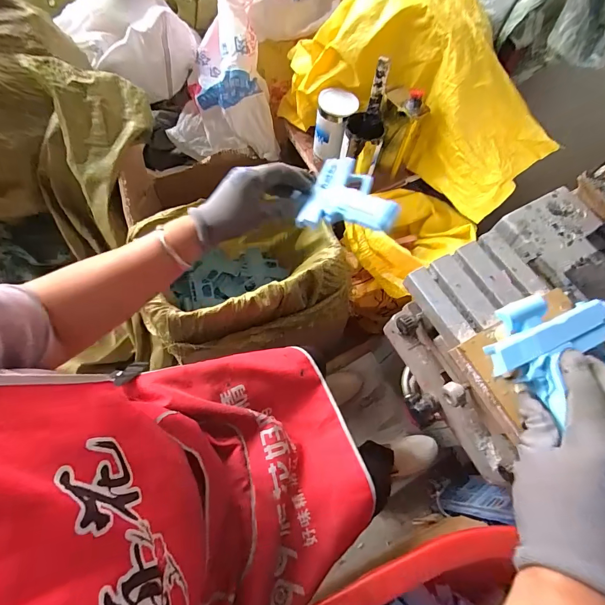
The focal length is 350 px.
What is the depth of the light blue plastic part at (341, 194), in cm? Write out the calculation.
Edges: (297, 213), (399, 212)
Real span ≈ 12.1 cm
Span in the image = √((399 - 297)² + (213 - 212)²) = 102 px
Distance from the camera = focal length × real span / span in the image = 350 × 12.1 / 102 = 41.5 cm
